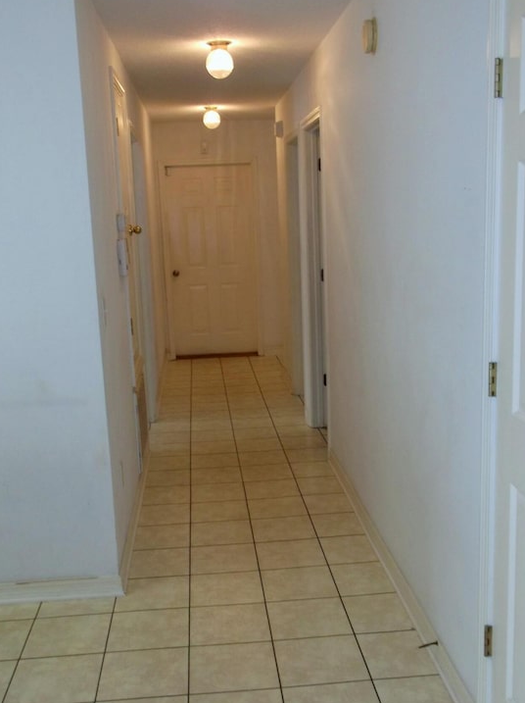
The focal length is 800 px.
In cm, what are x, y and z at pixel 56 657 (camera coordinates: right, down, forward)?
(-72, 107, 277)

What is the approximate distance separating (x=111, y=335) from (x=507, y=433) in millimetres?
1976

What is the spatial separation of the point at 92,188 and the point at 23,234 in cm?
33

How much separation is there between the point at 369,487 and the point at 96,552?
1.28 meters

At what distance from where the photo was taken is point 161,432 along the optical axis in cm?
556

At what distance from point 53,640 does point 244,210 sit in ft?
19.6

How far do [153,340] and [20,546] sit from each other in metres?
3.14

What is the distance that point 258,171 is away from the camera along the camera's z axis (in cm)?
797

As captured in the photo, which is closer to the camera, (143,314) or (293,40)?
(293,40)

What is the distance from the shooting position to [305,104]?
5.19m

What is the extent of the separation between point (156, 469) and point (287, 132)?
2.88 metres

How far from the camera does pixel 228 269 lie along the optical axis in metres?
8.41

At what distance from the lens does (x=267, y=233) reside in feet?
26.5

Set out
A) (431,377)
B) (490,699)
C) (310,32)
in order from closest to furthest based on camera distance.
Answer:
(490,699), (431,377), (310,32)

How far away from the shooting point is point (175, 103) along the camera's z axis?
21.0 feet

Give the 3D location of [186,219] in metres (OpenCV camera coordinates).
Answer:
(-0.78, -1.36, 8.28)

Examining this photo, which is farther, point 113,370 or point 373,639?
point 113,370

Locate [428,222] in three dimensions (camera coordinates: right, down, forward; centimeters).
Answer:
(53, -41, 256)

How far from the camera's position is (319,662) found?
105 inches

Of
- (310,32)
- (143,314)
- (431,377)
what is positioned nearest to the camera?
(431,377)

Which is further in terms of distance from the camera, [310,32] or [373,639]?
[310,32]

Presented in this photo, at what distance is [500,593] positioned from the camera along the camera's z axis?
2075 millimetres

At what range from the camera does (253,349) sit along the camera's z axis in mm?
8559
